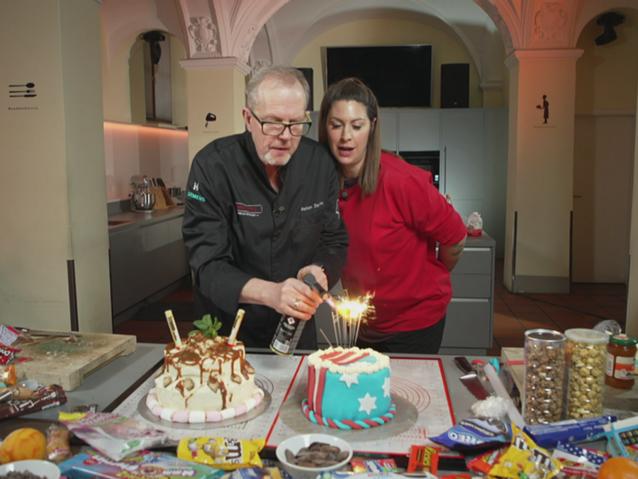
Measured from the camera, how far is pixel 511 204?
23.5 ft

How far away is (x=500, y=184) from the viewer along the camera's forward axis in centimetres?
946

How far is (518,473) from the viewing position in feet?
4.07

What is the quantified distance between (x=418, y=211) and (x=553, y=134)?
5.27m

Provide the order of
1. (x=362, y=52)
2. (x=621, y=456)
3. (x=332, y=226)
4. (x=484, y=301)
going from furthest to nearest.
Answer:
(x=362, y=52) → (x=484, y=301) → (x=332, y=226) → (x=621, y=456)

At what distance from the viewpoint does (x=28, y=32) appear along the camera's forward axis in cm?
341

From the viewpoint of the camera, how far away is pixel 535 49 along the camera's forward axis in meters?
6.71

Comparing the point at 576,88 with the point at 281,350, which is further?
the point at 576,88

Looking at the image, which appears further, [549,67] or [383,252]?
[549,67]

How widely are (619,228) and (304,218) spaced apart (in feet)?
23.0

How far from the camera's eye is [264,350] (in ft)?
6.89

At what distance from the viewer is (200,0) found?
22.3 ft

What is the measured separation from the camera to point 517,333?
5.50 m

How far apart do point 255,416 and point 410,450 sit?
44cm

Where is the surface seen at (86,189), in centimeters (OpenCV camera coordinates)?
(-157, -34, 376)

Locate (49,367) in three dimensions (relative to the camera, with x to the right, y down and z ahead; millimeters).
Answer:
(-861, 408, 1775)

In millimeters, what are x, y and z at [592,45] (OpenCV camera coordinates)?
(3602, -2548, 7600)

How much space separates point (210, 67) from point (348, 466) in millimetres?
6675

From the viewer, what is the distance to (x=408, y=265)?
239cm

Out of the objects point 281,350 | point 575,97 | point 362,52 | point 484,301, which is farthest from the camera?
point 362,52

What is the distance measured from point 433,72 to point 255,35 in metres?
4.14

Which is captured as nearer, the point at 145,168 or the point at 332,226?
the point at 332,226

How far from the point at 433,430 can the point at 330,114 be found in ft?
4.06
